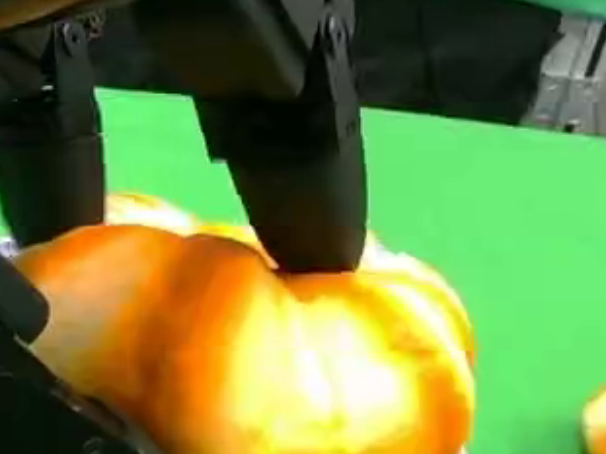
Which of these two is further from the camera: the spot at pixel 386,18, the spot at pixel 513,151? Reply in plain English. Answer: The spot at pixel 386,18, it's more distant.
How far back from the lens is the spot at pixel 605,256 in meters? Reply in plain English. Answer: The spot at pixel 605,256 sits about 0.418 meters away.
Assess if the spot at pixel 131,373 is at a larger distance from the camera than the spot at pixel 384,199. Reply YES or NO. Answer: NO.
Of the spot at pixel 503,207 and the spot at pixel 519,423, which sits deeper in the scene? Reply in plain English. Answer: The spot at pixel 503,207 is further.
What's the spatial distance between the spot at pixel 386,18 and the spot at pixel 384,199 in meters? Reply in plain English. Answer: That's roughly 0.529 meters.
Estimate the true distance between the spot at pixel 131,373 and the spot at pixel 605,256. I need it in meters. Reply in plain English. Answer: Just about 0.357 meters.
